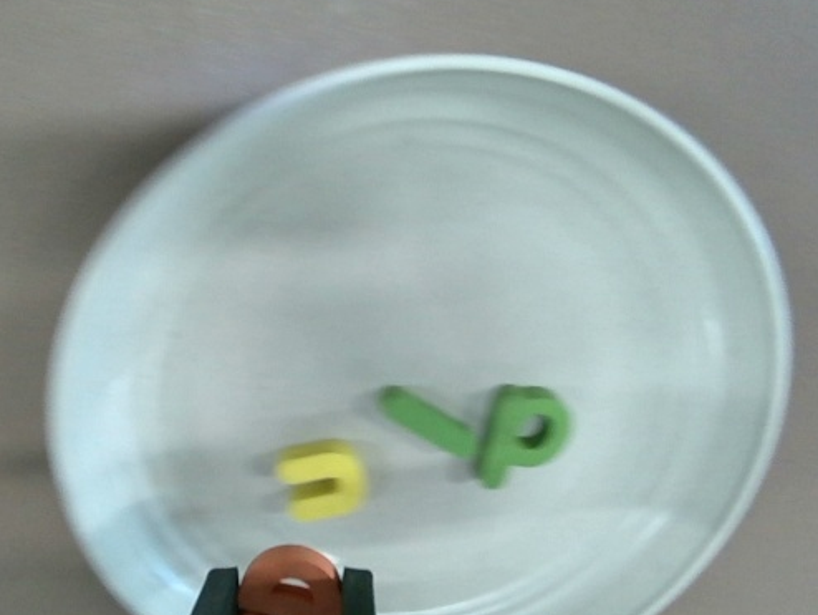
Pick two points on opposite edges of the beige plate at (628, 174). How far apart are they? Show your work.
True size ≈ 19.1 cm
Edges: (67, 303), (783, 411)
Size in pixels = √((783 − 67)² + (411 − 303)²) = 724 px
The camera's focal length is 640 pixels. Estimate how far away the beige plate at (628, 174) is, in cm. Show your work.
Distance from the camera = focal length × true size ÷ size in pixels = 640 × 19.1 ÷ 724 = 16.9 cm
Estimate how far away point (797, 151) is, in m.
0.173
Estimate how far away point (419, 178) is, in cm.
16.6
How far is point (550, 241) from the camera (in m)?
0.175
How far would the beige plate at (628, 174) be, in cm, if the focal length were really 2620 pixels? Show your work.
Distance from the camera = focal length × true size ÷ size in pixels = 2620 × 19.1 ÷ 724 = 69.1 cm
